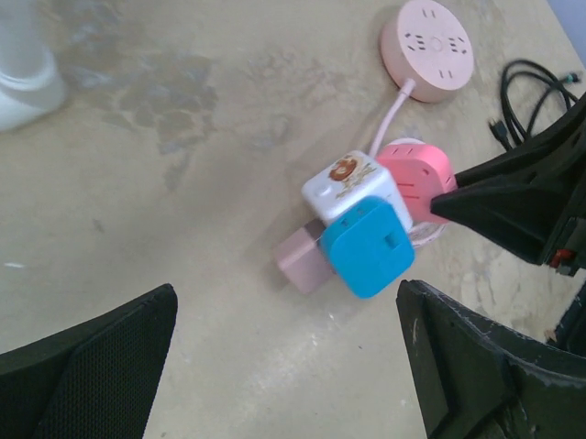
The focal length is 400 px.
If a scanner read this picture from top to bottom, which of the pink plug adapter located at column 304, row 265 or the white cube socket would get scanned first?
the white cube socket
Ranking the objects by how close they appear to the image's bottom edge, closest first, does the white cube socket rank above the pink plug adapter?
no
